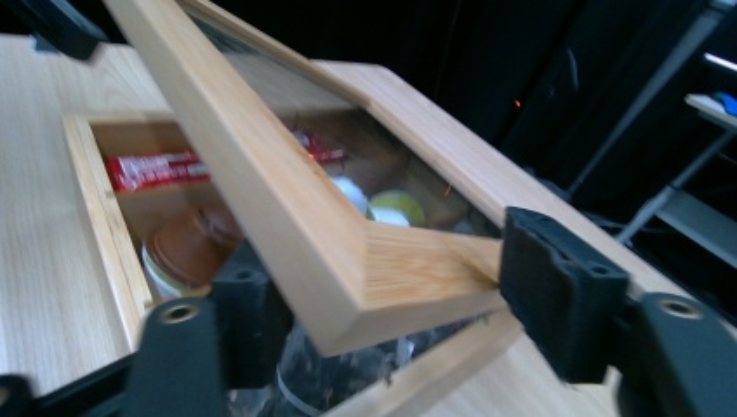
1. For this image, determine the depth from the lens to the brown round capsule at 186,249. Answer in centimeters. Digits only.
18.1
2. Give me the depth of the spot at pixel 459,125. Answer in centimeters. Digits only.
61.4
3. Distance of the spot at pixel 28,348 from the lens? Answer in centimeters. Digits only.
18.5
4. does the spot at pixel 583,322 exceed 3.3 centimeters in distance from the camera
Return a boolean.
true
